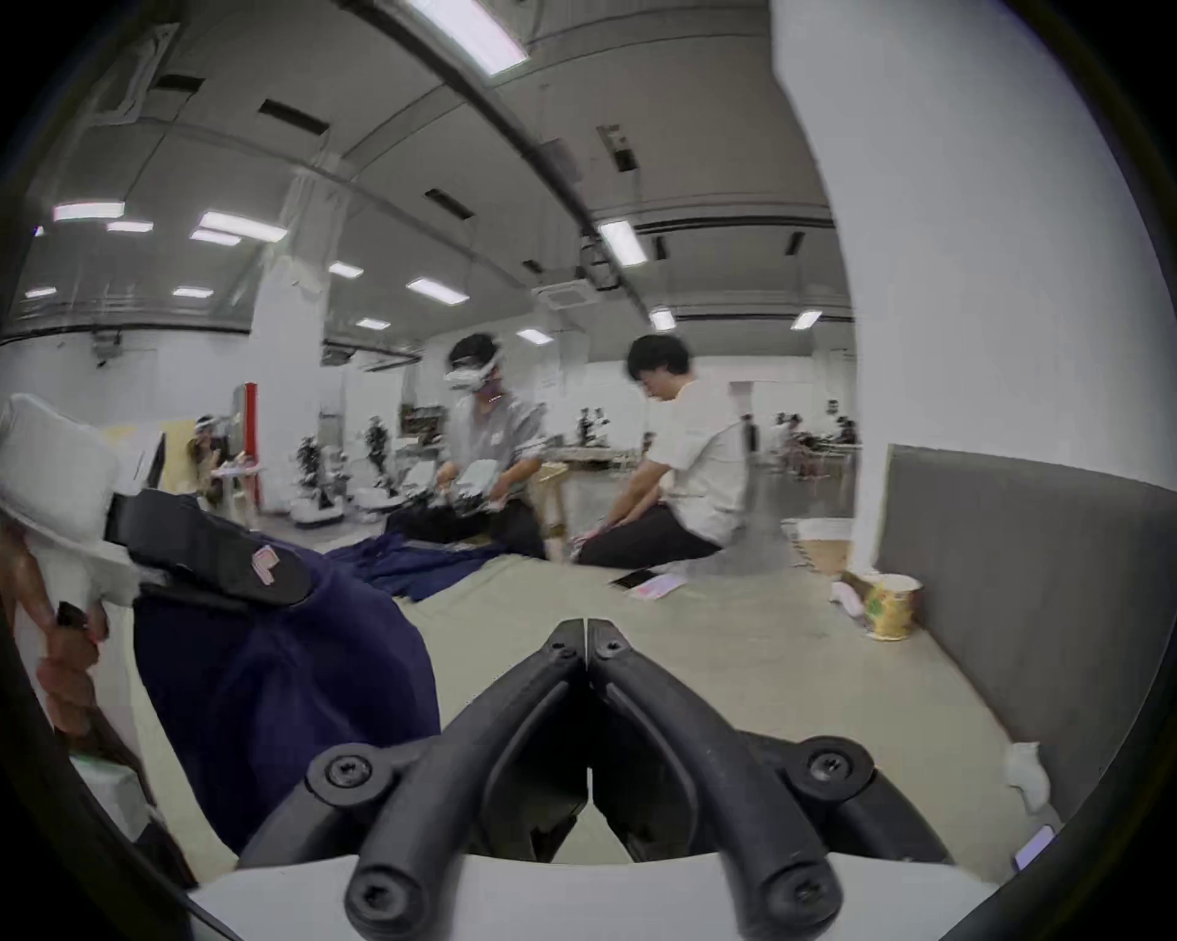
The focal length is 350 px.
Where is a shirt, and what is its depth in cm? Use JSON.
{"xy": [700, 442], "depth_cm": 103.5}
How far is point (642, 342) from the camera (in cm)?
122.2
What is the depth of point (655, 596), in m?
0.819
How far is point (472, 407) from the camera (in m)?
1.425
